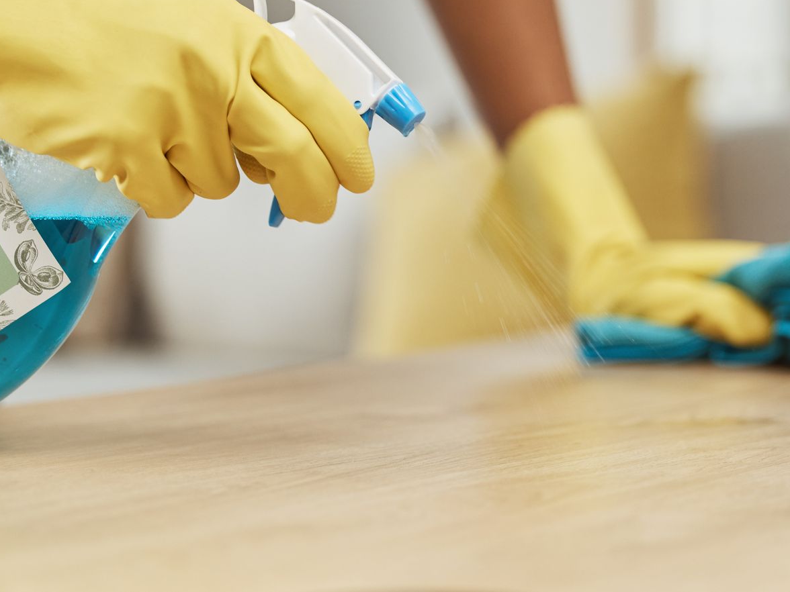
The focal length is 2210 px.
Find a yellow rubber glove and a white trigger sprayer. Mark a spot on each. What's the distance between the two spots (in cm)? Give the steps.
Yellow rubber glove: pixel (606, 240), depth ≈ 128.6 cm
White trigger sprayer: pixel (340, 64), depth ≈ 97.1 cm
Gap across the image ≈ 17.1 cm
Depth gap = 128.6 - 97.1 = 31.5 cm
Total distance = sqrt(gap across the image^2 + depth gap^2) = sqrt(17.1^2 + 31.5^2) = 35.8 cm
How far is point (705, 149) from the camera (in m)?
2.478
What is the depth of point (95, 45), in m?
0.938
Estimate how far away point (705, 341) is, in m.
1.216
